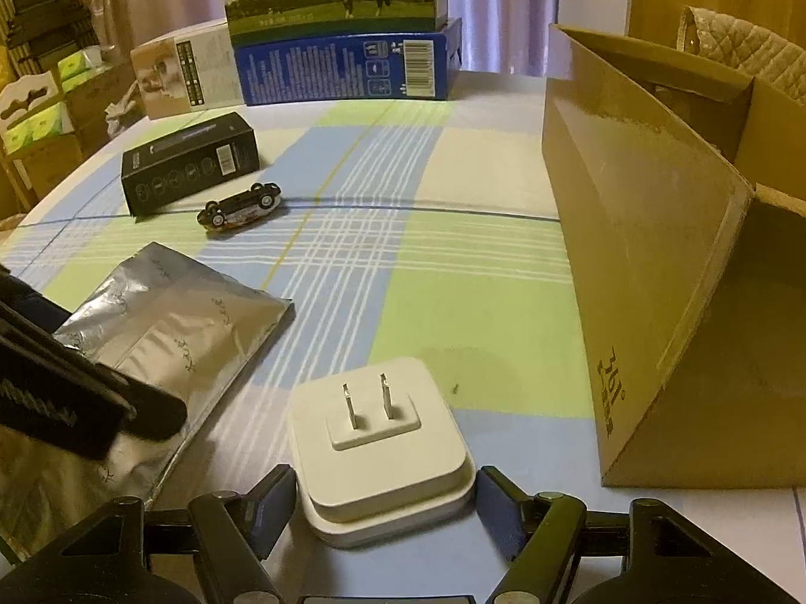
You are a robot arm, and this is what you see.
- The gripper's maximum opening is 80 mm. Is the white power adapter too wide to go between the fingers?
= nope
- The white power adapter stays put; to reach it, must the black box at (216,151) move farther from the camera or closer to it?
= closer
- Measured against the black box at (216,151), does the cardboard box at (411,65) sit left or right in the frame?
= right
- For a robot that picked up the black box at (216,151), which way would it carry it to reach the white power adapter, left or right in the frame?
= right
